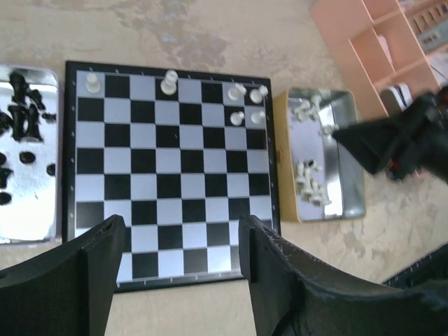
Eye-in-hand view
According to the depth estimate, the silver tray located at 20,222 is 34.4 cm from the camera.
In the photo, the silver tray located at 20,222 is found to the left of the gripper.
